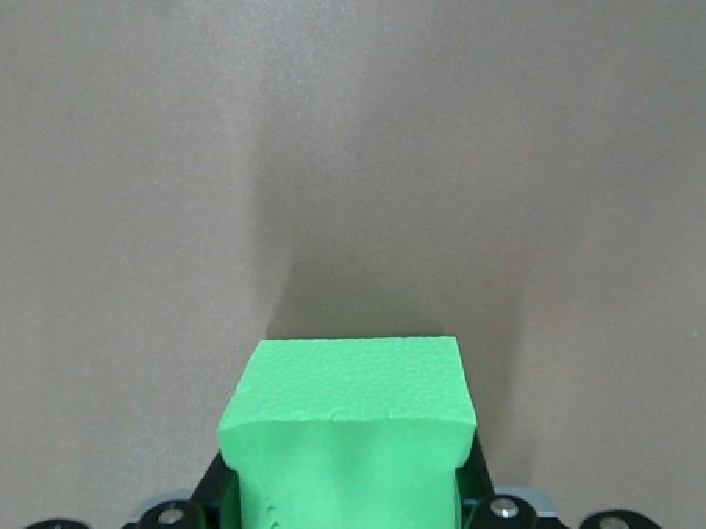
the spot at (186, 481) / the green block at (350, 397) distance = 3.5 in
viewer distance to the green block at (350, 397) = 5.5 in
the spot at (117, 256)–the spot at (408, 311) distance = 3.6 in
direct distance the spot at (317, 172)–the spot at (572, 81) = 3.2 in
